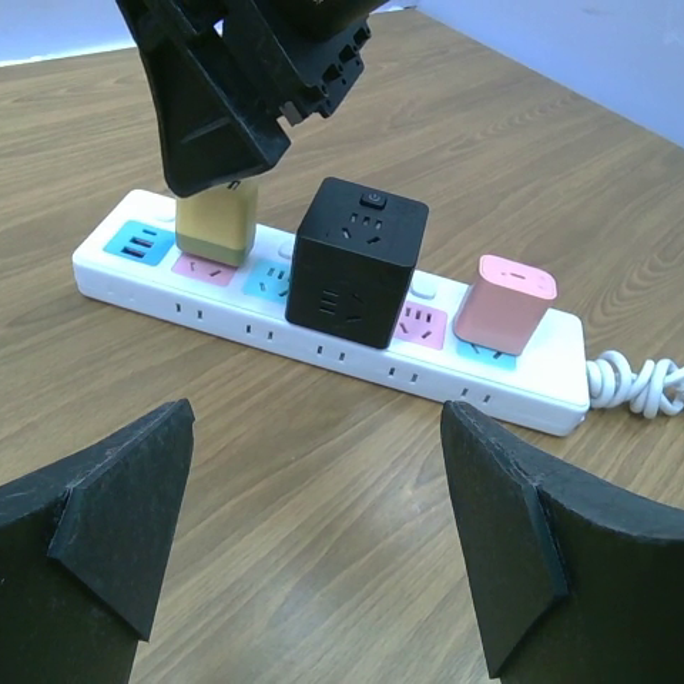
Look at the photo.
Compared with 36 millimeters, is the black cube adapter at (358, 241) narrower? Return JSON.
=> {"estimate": false}
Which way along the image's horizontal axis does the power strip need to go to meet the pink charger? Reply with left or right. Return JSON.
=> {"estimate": "right"}
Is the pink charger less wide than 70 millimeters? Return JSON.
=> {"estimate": true}
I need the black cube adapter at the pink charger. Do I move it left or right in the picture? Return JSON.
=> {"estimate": "right"}
